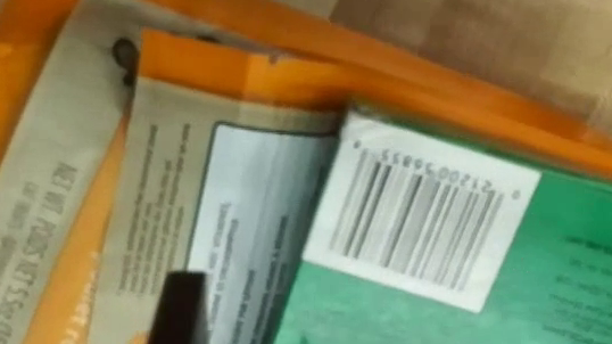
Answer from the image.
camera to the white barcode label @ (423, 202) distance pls 18.7 cm
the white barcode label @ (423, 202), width 4.4 cm
